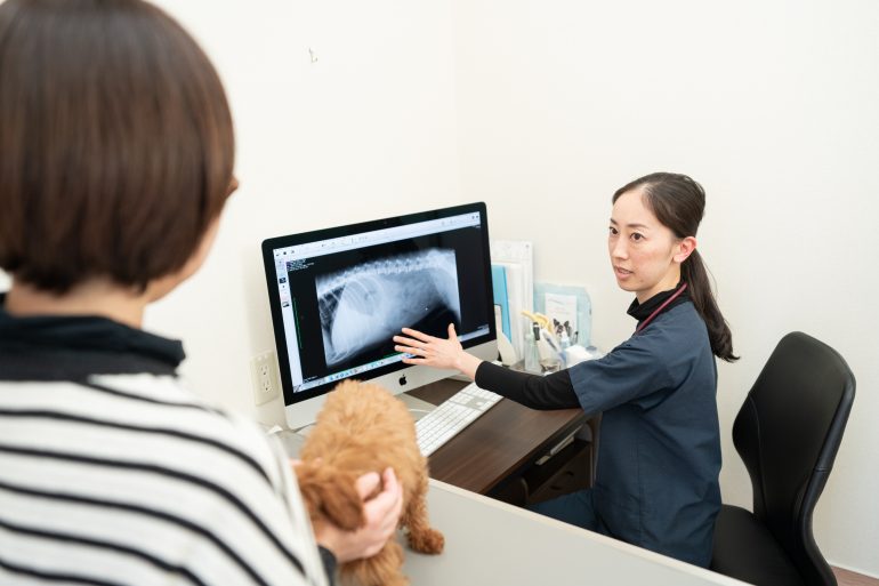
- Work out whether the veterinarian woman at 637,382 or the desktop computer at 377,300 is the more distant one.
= desktop computer
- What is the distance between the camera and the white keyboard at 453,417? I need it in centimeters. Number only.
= 204.6
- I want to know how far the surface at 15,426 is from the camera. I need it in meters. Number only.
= 0.936
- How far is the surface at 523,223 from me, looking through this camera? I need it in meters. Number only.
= 2.647
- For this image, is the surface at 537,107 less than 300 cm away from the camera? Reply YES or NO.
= YES.
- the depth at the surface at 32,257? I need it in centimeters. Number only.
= 95.5
